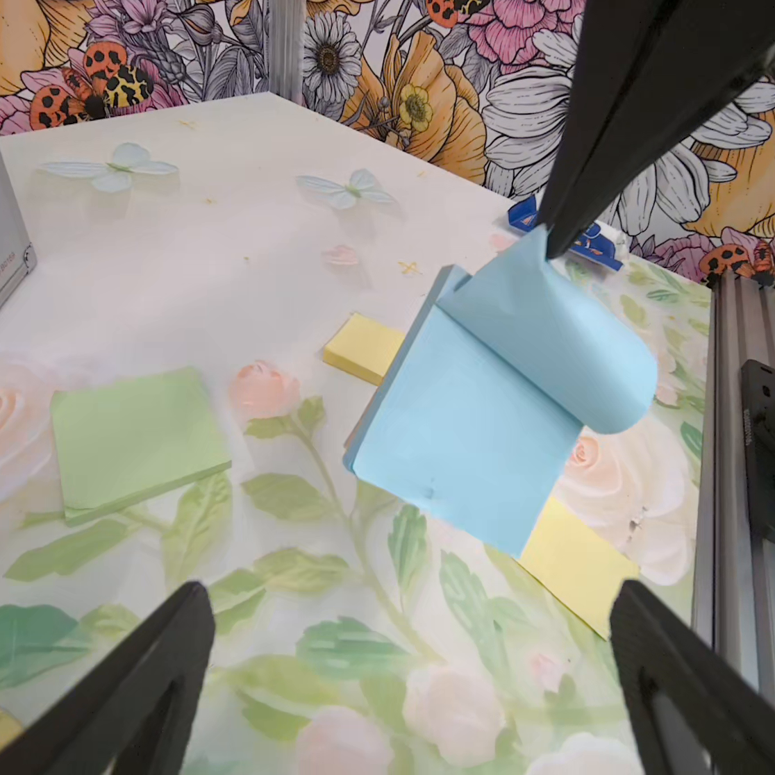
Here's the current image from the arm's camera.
Query: How far is the green square at (137, 435) beyond where the jaws currently end, along the gripper axis in inches? Answer in JSON.
Result: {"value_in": 6.0}
Query: Check whether the yellow square at (364, 348) sits less than 5 in away from the jaw tips. Answer in JSON.
Result: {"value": false}
Query: How far does the hand have to reach forward to get level with the blue page at (461, 440) in inches? Answer in JSON.
Result: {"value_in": 3.2}
Query: How far should the hand move laterally to line up with the blue page at (461, 440) in inches? Answer in JSON. Count right as positive.
Result: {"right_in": 0.7}
Query: Could you work out how far sideways the hand has to go to line up with the green square at (137, 435) in inches? Answer in JSON. Positive means right.
Result: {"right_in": -6.2}
